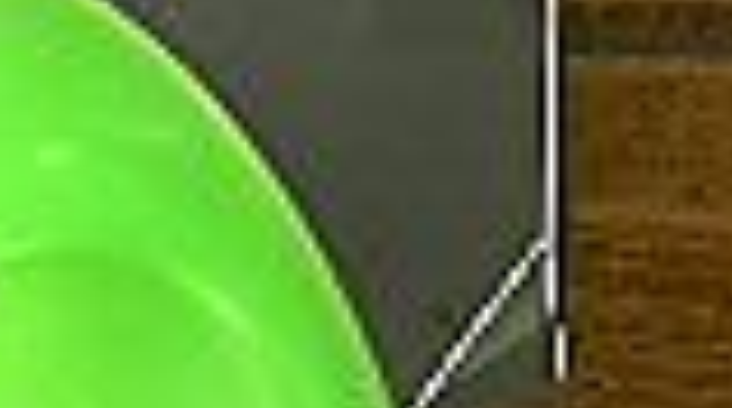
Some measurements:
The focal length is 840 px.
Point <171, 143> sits 136mm from the camera.
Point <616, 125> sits 694mm from the camera.
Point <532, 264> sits 401mm from the camera.
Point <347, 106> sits 422mm from the camera.
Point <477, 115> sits 413mm from the camera.
